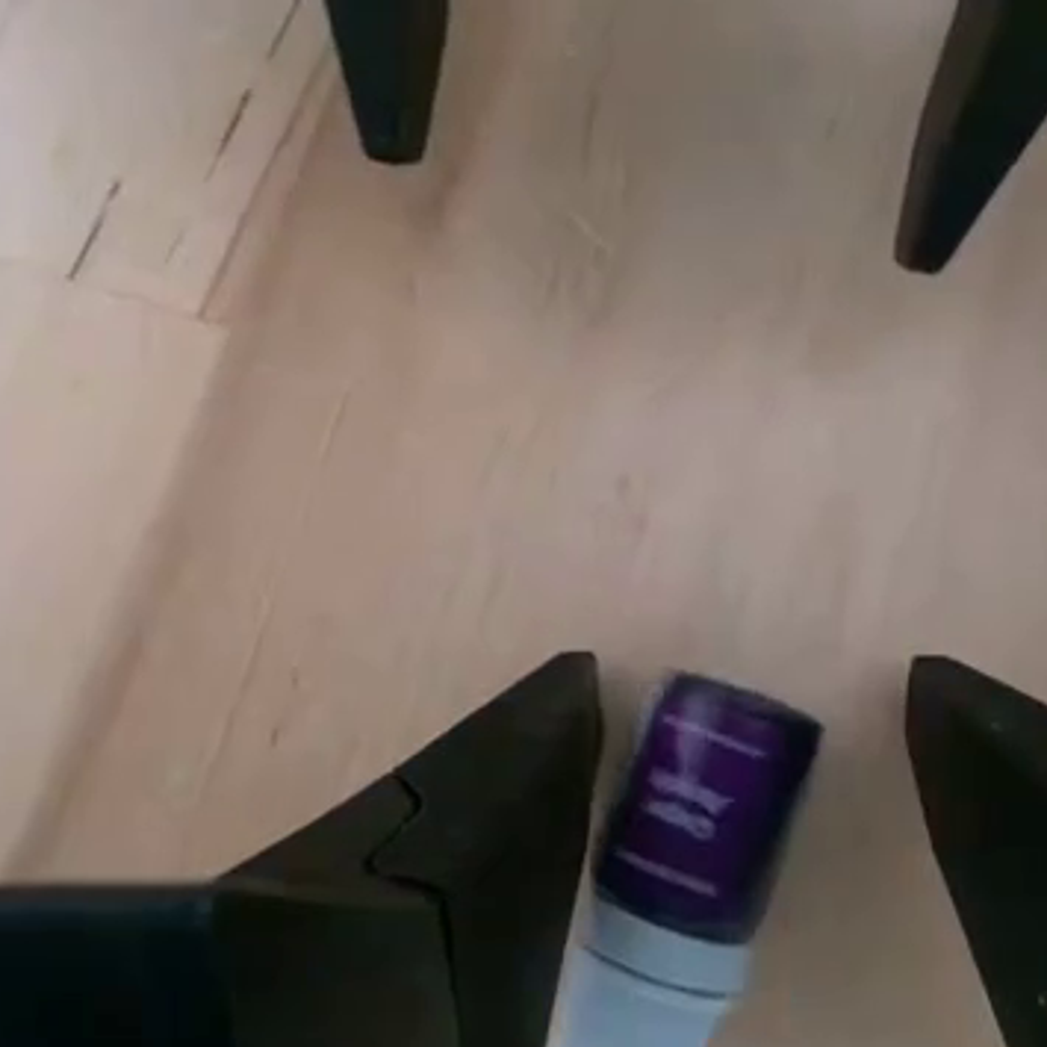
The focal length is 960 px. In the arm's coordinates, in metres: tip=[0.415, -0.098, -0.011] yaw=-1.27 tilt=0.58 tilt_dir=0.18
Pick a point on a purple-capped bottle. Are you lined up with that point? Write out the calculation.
Purple-capped bottle: at (706, 812)
Where the gripper would land: (757, 706)
Gap right in the image ≈ -0.008 m
Gap up in the image ≈ -0.011 m
Image right, in the arm's axes = (cos(yaw), sin(yaw)) = (cos(-1.27), sin(-1.27)) = (0.296, -0.955)
Image up, in the arm's axes = (-sin(yaw), cos(yaw)) = (0.955, 0.296)
Move = gap right · image right + gap up · image up = -0.008 · (0.296, -0.955) + (-0.011) · (0.955, 0.296) = (-0.013, 0.004) m
Target = tip + move = (0.415, -0.098) + (-0.013, 0.004) = (0.402, -0.094) m
Length of the move = √((-0.013)² + 0.004²) = 0.014 m
Lined up (within 0.02 m)? 0.014 < 0.02, so yes
